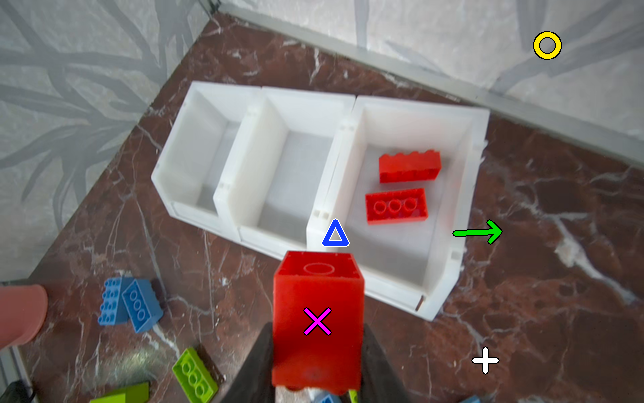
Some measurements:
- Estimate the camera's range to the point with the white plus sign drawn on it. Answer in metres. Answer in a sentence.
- In camera coordinates, the point with the white plus sign drawn on it has a depth of 0.219m.
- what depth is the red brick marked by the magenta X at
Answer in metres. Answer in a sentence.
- The camera depth at the red brick marked by the magenta X is 0.078m.
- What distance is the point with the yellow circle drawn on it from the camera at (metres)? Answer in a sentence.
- The camera depth at the point with the yellow circle drawn on it is 0.226m.
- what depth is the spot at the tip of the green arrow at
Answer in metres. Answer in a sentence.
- The spot at the tip of the green arrow lies at roughly 0.241m from the camera.
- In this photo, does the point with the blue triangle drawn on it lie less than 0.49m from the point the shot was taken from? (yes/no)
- yes
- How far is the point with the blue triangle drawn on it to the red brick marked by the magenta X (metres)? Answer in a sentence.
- distance from the point with the blue triangle drawn on it to the red brick marked by the magenta X is roughly 0.170m
